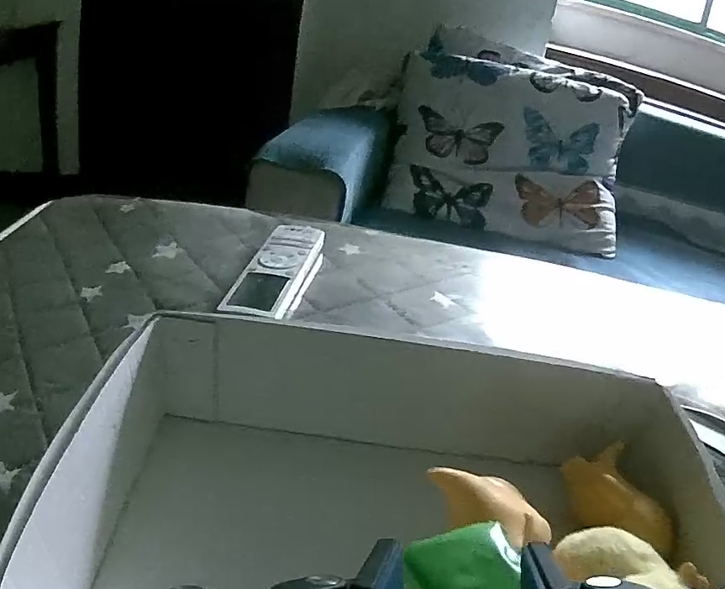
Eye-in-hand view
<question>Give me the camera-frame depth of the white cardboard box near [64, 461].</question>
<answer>Roughly 0.217 m.</answer>
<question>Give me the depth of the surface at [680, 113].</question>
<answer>Roughly 1.806 m.</answer>
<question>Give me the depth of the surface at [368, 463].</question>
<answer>Roughly 0.326 m.</answer>
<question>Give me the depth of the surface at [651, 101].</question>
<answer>Roughly 1.857 m.</answer>
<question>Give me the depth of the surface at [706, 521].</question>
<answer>Roughly 0.235 m.</answer>
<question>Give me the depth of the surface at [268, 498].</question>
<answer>Roughly 0.297 m.</answer>
